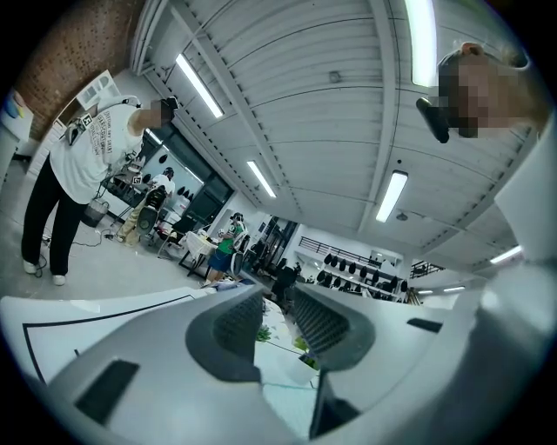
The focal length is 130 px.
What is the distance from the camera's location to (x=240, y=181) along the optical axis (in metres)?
4.108

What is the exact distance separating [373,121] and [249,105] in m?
1.776

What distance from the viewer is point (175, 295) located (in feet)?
1.104

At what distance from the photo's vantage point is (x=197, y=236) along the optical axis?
2.238 metres

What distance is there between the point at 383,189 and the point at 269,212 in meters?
3.416

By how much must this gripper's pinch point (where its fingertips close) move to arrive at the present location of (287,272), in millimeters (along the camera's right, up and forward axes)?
(210, -1259, 3141)

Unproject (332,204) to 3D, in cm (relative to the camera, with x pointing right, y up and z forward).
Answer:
(127.4, 40.5, 297.6)

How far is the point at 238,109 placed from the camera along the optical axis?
62.28 inches

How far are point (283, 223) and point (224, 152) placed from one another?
10.921 ft

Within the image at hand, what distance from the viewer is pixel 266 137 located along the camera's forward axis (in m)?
2.134

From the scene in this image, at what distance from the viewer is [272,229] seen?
16.673ft

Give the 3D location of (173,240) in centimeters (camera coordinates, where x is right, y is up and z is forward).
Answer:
(-211.5, -37.5, 221.3)

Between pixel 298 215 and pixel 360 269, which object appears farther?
pixel 298 215

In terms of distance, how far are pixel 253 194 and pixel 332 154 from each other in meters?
3.237

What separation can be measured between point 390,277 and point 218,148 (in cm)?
518.2

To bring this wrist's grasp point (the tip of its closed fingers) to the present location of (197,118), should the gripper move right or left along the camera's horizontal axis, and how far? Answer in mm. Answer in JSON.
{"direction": "left", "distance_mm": 1856}

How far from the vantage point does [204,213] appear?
146.92 inches

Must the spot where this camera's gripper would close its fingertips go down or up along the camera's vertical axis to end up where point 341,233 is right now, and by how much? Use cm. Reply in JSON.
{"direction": "down", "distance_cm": 29.0}

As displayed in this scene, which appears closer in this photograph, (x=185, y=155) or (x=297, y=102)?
(x=297, y=102)

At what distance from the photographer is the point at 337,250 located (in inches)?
200.58

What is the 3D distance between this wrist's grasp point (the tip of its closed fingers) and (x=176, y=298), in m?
0.447

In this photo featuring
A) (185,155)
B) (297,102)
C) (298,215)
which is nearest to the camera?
(297,102)

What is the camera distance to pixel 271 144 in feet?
7.377

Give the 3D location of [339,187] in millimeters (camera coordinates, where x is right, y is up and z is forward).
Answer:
(1170, 666, 2363)

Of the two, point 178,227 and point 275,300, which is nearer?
point 178,227

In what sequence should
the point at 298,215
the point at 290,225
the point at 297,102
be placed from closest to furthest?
the point at 297,102 → the point at 298,215 → the point at 290,225

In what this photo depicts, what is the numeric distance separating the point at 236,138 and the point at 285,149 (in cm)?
116.7
